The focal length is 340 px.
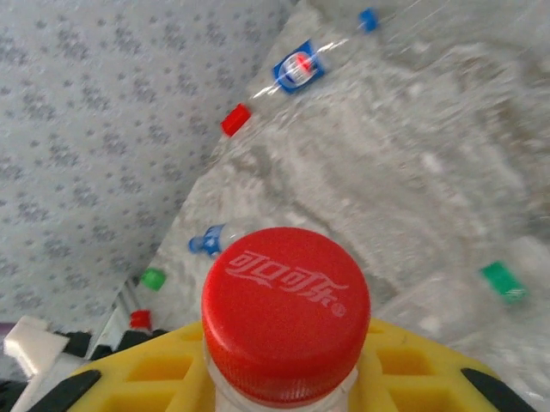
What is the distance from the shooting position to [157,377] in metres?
0.065

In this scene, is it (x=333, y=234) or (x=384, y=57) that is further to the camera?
(x=384, y=57)

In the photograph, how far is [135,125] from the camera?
64.2 centimetres

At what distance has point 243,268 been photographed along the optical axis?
65mm

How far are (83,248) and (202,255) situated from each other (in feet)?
0.862

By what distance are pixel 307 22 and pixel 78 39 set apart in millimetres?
404

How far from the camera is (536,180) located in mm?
312

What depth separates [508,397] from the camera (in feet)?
0.175

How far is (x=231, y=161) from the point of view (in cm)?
64.4

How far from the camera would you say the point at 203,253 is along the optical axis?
0.604 m

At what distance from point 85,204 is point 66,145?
0.387ft

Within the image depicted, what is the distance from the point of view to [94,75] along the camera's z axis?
573 mm

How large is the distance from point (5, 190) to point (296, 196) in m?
0.488

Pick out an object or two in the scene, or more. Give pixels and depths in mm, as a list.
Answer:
- red cap [286,313]: 58 mm

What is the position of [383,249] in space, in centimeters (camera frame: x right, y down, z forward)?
(12.4, 5.0, 38.7)

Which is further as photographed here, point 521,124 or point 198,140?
point 198,140

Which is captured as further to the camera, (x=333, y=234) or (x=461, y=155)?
(x=333, y=234)

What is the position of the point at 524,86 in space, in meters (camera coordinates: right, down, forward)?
(0.260, -0.126, 0.348)
